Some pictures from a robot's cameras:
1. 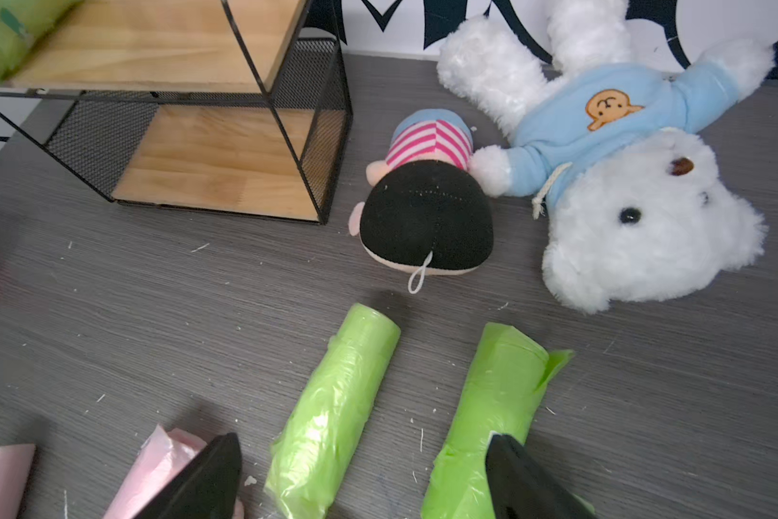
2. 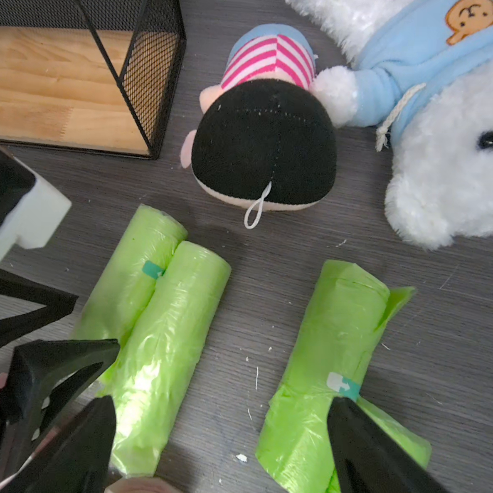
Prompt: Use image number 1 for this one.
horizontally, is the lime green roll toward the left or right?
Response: left

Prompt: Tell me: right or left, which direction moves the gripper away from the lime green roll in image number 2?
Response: right

